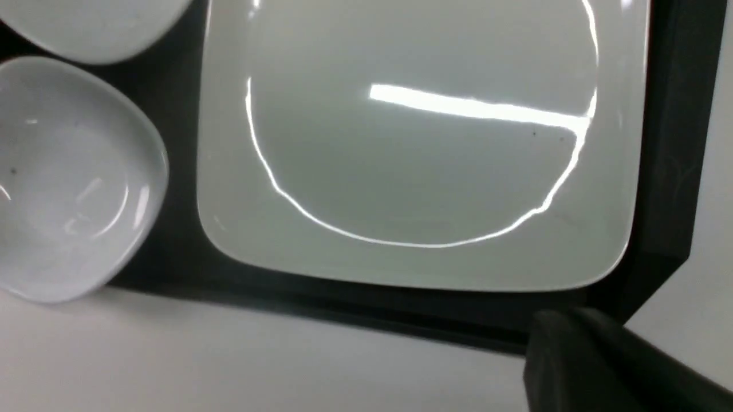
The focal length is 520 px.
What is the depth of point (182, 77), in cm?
30.9
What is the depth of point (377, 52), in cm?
30.4
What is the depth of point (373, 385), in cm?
29.7
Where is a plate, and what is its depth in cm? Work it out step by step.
Pixel: (421, 129)
Opposite edges: (199, 145), (639, 145)
Size in the image = 639 - 199 = 440 px
Actual size ≈ 25.2 cm
Depth = focal length * actual size / size in the image = 520 * 25.2 / 440 = 29.8 cm
